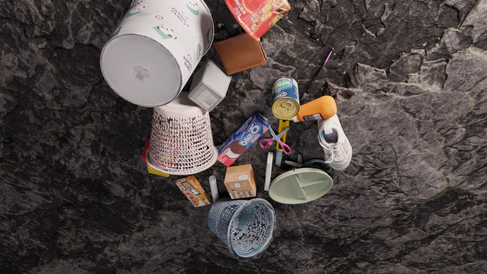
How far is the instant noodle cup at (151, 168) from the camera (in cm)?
120.9
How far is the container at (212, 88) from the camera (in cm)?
98.4
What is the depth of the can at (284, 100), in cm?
98.5
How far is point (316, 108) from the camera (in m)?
1.008
